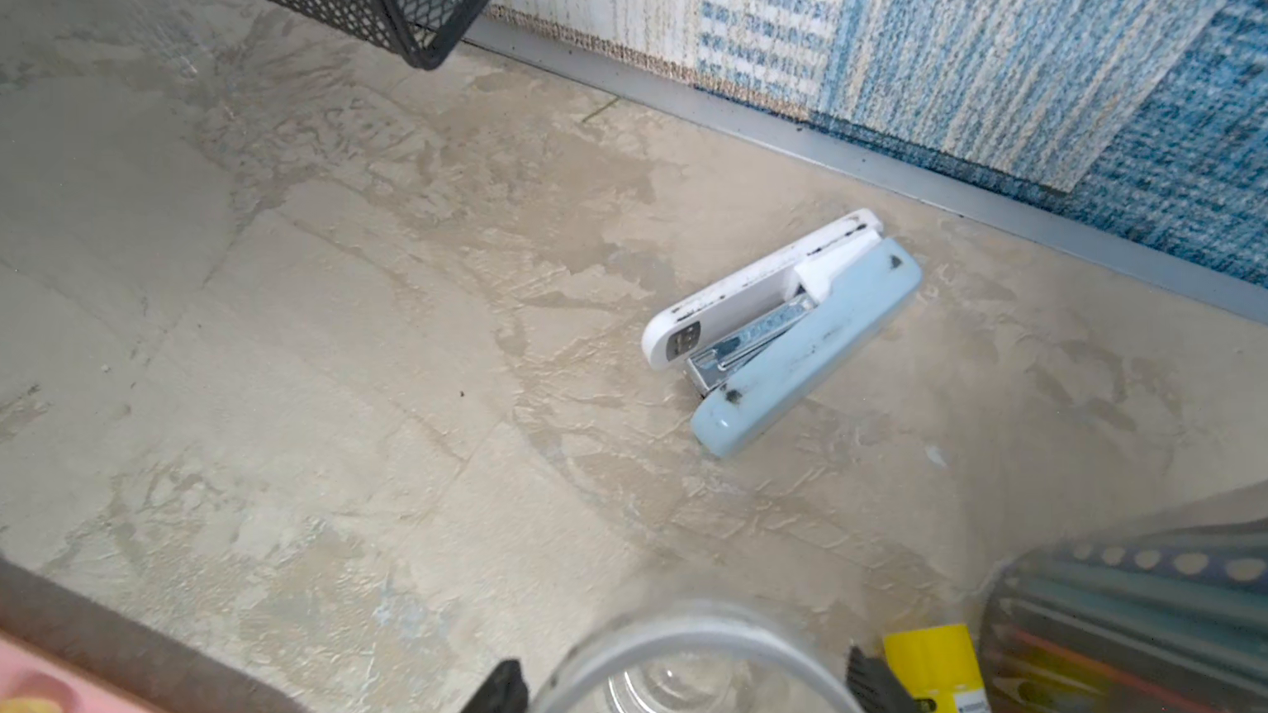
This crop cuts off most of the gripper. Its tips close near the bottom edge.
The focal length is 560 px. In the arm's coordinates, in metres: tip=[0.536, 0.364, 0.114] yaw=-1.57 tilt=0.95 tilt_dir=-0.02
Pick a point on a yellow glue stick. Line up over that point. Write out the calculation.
Yellow glue stick: pixel (933, 677)
Spot straight below the gripper: (681, 699)
Error right in the image: about 0.071 m
Error up in the image: about 0.006 m
Image right, in the arm's axes = (cos(yaw), sin(yaw)) = (cos(-1.57), sin(-1.57)) = (0.001, -1.000)
Image up, in the arm's axes = (-sin(yaw), cos(yaw)) = (1.000, 0.001)
Move = error right * image right + error up * image up = 0.071 * (0.001, -1.000) + 0.006 * (1.000, 0.001) = (0.006, -0.071) m
Goal = tip + move = (0.536, 0.364) + (0.006, -0.071) = (0.542, 0.293) m
Distance to move = sqrt(0.006^2 + (-0.071)^2) = 0.071 m
Lined up before the move (within 0.02 m)? 0.071 >= 0.02, so no
